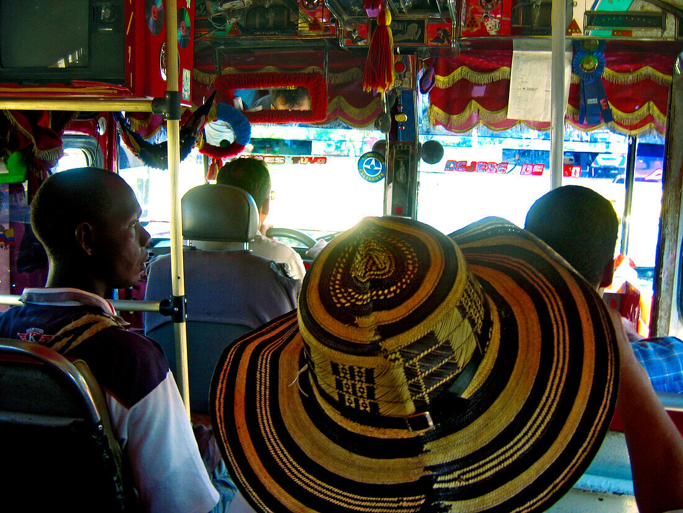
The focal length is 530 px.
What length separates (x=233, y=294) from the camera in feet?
7.20

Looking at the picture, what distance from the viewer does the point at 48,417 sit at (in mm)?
1047

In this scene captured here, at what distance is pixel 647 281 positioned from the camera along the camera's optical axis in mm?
4633

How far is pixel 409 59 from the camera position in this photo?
393cm

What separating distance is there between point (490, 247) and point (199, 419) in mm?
1419

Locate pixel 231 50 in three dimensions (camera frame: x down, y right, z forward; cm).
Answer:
(-183, -98, 468)

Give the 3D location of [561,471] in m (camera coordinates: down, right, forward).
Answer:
(0.30, 0.31, 0.73)

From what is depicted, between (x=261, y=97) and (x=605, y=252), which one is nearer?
(x=605, y=252)

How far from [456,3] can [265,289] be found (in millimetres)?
2365

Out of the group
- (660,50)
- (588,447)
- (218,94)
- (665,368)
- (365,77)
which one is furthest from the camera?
(218,94)

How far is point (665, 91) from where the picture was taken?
13.2 ft

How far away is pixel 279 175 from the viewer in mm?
5316

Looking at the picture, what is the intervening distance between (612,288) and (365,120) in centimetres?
254

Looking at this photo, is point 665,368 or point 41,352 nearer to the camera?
point 41,352

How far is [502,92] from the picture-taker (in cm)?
424

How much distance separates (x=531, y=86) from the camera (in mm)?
4129

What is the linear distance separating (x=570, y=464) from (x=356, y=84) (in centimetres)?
415

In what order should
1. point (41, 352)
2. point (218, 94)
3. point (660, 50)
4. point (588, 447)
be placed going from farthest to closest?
point (218, 94) → point (660, 50) → point (41, 352) → point (588, 447)

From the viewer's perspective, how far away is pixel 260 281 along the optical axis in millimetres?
2219

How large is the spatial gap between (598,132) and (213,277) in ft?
12.3

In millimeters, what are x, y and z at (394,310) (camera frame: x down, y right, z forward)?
(72, 71, 699)

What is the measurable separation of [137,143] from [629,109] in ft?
12.0

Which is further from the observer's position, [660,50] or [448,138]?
[448,138]
